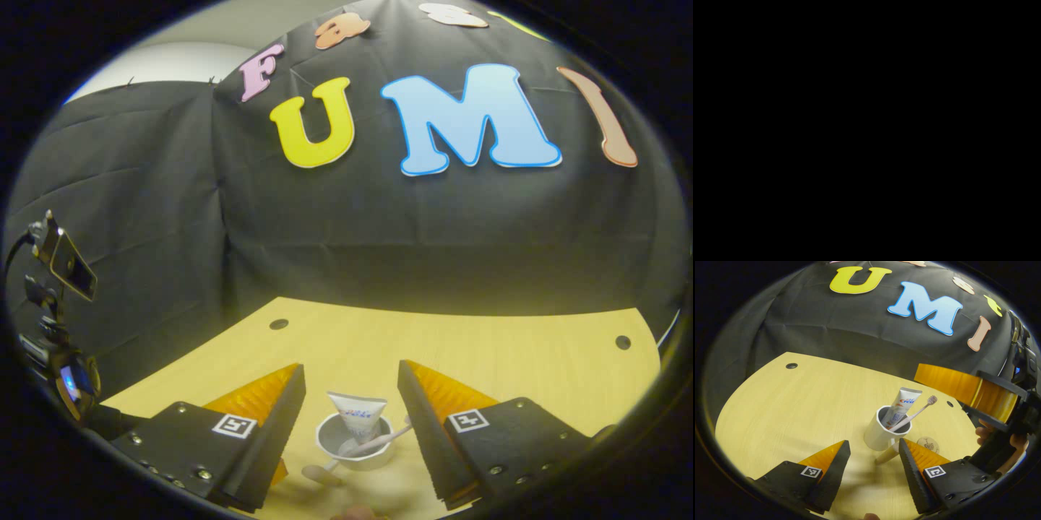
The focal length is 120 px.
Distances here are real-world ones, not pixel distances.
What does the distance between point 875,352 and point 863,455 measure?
0.554 metres

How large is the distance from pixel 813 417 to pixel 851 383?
23.6 centimetres

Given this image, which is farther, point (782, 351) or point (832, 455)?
point (782, 351)

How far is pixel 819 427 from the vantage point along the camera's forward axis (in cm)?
27.5

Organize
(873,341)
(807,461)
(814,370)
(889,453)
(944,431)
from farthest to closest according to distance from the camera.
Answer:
(873,341) → (814,370) → (944,431) → (889,453) → (807,461)

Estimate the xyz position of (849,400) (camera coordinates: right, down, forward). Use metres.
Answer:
(-0.064, 0.039, 0.397)

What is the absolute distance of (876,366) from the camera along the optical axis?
650mm

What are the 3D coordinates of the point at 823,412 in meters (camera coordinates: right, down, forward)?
(-0.133, 0.072, 0.322)

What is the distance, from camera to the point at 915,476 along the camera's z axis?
60 mm

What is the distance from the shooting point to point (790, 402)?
1.002ft

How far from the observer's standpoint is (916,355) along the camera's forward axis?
59.4 cm

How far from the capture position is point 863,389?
472mm

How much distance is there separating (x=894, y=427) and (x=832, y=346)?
1.881 feet

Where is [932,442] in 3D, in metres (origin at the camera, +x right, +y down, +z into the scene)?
(0.224, 0.208, 0.322)

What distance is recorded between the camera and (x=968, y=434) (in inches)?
15.46

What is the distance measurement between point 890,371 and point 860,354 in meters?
0.209

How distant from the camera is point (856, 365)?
0.651 meters

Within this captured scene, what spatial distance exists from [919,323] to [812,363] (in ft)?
2.014

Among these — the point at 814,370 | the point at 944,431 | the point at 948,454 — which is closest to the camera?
the point at 948,454

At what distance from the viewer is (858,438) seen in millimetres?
284

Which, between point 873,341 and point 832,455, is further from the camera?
point 873,341

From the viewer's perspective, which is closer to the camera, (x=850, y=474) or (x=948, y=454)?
(x=850, y=474)

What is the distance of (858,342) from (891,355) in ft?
0.649
